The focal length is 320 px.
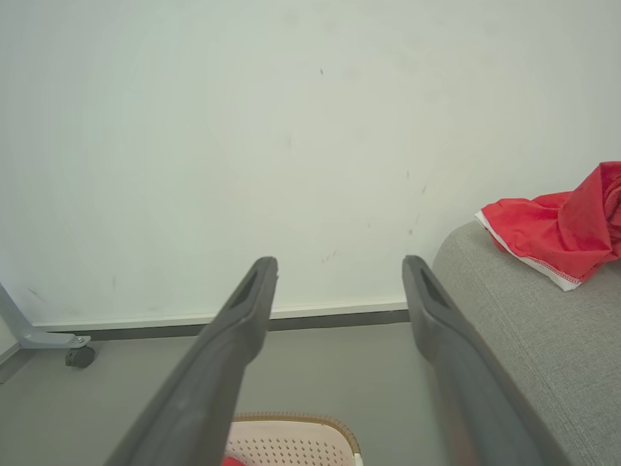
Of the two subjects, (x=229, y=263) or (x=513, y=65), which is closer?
(x=513, y=65)

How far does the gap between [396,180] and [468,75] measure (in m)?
0.221

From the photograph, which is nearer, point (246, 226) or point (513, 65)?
point (513, 65)

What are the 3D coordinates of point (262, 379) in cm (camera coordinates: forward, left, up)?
(70.6, 10.8, -32.9)

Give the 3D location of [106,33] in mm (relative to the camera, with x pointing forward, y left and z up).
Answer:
(631, 369, 362)

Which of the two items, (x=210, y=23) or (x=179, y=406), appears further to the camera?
(x=210, y=23)

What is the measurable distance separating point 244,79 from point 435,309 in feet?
2.084

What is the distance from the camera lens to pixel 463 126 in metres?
0.577

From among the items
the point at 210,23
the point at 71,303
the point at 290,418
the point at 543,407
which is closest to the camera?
the point at 543,407

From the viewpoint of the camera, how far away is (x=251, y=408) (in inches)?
25.30

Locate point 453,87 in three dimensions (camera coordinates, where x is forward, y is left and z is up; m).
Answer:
(0.556, -0.257, 0.264)

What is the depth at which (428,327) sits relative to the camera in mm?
82

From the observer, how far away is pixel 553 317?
27.8 centimetres

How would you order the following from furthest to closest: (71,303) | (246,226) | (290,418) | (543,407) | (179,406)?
1. (71,303)
2. (246,226)
3. (290,418)
4. (543,407)
5. (179,406)

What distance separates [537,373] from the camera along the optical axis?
0.250m

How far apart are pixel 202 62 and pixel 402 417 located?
75.4 centimetres

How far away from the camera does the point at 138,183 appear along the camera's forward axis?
738 millimetres

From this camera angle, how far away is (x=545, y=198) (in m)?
0.401

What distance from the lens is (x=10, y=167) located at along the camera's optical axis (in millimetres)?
775

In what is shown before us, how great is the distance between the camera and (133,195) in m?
0.751

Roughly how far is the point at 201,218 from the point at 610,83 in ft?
2.776

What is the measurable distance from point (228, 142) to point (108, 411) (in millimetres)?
637

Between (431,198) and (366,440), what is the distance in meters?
0.483
